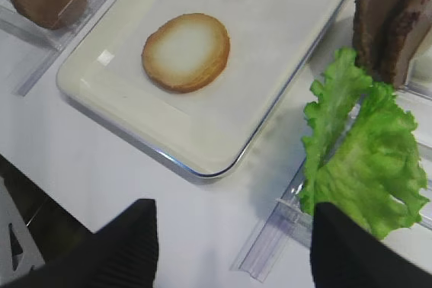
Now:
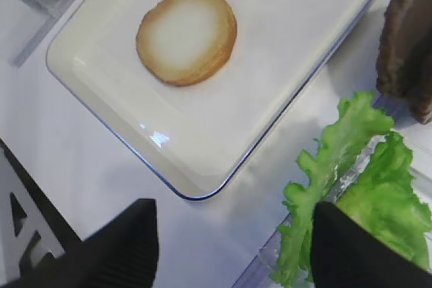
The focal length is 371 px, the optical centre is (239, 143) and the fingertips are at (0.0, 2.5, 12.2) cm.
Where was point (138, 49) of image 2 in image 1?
[143, 64]
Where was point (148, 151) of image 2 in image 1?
[161, 148]
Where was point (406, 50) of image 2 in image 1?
[373, 29]
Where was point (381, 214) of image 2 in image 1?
[375, 135]
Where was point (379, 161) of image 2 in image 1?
[368, 101]
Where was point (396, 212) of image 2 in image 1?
[387, 128]
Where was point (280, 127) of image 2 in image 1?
[276, 115]
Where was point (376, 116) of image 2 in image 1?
[359, 73]
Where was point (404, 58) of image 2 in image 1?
[373, 35]
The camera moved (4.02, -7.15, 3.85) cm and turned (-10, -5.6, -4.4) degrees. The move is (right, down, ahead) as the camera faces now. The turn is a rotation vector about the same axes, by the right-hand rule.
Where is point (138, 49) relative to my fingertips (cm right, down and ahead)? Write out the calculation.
Match in image 1: (143, 64)
Lens distortion: small
Without the rotation = (143, 64) rotated by (10, 5.6, 4.4) degrees = (186, -11)
Shift in y = -11 - 49 = -60 px
Pixels from centre = -11 - 143 = -154 px
Depth = (focal length × move down - pixels from centre × move ahead) / shift = (371 × (-7.15) - (-154) × 3.85) / (-60) = (-2652.65 - (-592.9)) / (-60) = -2059.75 / (-60) = 34.3 cm
Right of the camera = (x - centre x) × depth / focal length = (138 - 239) × 34.3 / 371 = -9.3 cm
Down from the camera = (y - centre y) × depth / focal length = (49 - 143) × 34.3 / 371 = -8.7 cm
Offset = (right, down, depth) - fingertips = (-9.3, -8.7, 34.3) - (0.0, 2.5, 12.2) = (-9.3, -11.2, 22.1) cm
Would closing now pinch that exact spot? no
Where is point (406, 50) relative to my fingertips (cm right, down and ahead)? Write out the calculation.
Match in image 1: (373, 29)
Lens distortion: small
Without the rotation = (373, 29) rotated by (10, 5.6, 4.4) degrees = (440, -40)
Shift in y = -40 - 50 = -90 px
Pixels from centre = -40 - 143 = -183 px
Depth = (focal length × move down - pixels from centre × move ahead) / shift = (371 × (-7.15) - (-183) × 3.85) / (-90) = (-2652.65 - (-704.55)) / (-90) = -1948.1 / (-90) = 21.6 cm
Right of the camera ≈ 9.6 cm
Down from the camera ≈ -5.3 cm
Offset = (right, down, depth) - fingertips = (9.6, -5.3, 21.6) - (0.0, 2.5, 12.2) = (9.6, -7.8, 9.4) cm
Would closing now pinch that exact spot? no
